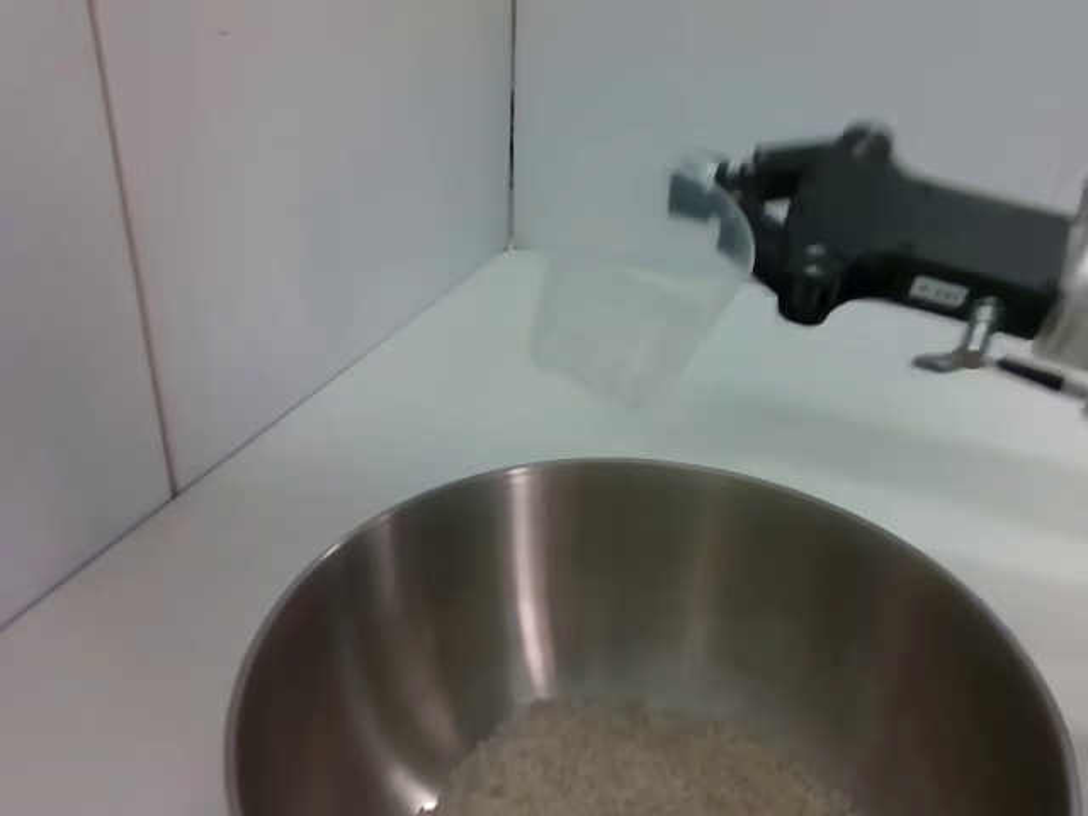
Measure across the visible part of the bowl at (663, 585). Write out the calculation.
True span ~ 22.0 cm
Edges: (257, 638), (1012, 638)
Apparent span = 1012 - 257 = 755 px
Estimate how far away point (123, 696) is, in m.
0.400
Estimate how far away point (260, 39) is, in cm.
50.0
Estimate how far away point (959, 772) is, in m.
0.317
